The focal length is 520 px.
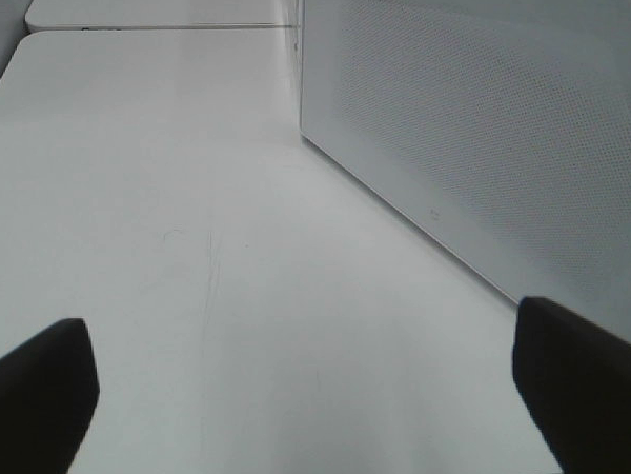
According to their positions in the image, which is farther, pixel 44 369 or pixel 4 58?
pixel 4 58

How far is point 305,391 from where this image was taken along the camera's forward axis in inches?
14.52

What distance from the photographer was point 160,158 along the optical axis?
516 millimetres

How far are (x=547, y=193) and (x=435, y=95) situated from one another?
0.332 ft

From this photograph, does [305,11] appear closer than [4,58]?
Yes

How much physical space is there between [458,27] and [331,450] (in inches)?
11.10

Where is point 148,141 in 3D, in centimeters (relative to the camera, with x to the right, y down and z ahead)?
(-17.2, -9.8, 53.2)

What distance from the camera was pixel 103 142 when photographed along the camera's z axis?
529 mm

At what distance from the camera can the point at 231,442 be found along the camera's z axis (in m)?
0.346

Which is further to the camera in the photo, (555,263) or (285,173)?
(285,173)

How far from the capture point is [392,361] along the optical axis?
38.5 centimetres

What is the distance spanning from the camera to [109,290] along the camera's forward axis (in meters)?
0.417

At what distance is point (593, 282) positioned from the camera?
34.2cm

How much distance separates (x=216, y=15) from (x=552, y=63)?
0.529 metres

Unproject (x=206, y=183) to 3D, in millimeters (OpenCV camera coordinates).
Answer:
(-105, -51, 495)

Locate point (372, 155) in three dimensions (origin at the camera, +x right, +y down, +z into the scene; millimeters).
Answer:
(51, -73, 461)

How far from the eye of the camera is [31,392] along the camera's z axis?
9.5 cm

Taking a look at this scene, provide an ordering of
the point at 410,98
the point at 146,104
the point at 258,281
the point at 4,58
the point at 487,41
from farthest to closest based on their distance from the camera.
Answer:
the point at 4,58 > the point at 146,104 > the point at 258,281 > the point at 410,98 > the point at 487,41

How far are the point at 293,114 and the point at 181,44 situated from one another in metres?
0.200

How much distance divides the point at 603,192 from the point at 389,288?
174mm

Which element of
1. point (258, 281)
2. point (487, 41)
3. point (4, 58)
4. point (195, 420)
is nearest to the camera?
point (487, 41)

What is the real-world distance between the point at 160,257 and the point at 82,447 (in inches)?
6.08

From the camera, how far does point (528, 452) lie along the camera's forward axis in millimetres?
349
